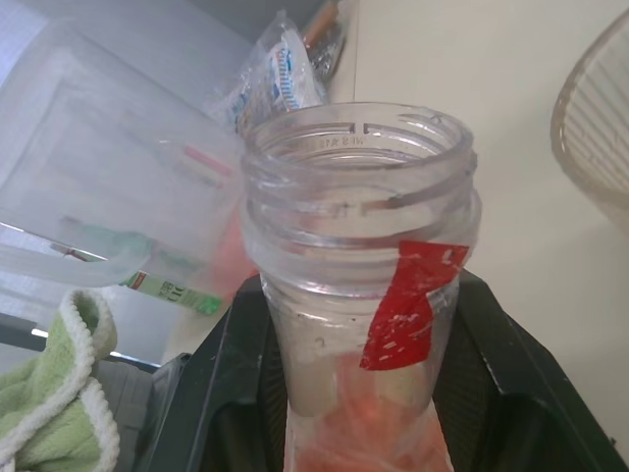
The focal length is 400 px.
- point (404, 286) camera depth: 0.06 m
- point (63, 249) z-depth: 0.30 m
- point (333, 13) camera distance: 0.52 m
